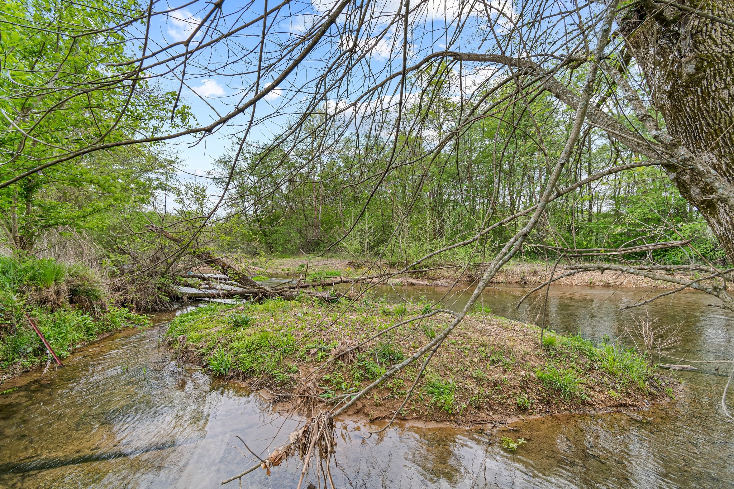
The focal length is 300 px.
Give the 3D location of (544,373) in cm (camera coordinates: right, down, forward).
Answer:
(257, 188, 434)

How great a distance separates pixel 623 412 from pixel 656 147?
4.14 m

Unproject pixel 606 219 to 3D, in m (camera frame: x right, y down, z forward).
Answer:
(7.17, -0.74, 8.95)

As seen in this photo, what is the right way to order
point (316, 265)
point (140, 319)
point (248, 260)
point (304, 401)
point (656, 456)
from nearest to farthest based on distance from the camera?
point (304, 401)
point (656, 456)
point (140, 319)
point (248, 260)
point (316, 265)

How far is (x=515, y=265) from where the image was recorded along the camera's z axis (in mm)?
11102

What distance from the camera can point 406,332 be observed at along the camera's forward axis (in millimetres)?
4992

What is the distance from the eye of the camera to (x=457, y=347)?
16.1 feet

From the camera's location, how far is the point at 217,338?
214 inches

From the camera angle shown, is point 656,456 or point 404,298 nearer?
point 404,298

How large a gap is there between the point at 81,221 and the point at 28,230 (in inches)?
35.0

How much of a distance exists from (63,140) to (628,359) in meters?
9.44

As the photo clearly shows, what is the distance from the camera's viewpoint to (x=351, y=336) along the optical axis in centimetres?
502

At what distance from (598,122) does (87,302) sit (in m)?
8.92

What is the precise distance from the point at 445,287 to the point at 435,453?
920 centimetres

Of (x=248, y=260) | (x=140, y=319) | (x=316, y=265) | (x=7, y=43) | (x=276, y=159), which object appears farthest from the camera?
(x=316, y=265)

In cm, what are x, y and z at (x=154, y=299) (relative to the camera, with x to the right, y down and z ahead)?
(-577, 150, 814)

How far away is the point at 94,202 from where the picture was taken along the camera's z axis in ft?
21.3

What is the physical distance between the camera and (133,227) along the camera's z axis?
8.21 meters

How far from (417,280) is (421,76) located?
444 inches

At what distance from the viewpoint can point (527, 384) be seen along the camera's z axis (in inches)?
168

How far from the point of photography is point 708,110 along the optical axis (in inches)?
62.1

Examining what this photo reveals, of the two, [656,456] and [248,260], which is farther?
[248,260]

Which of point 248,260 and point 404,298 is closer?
point 404,298
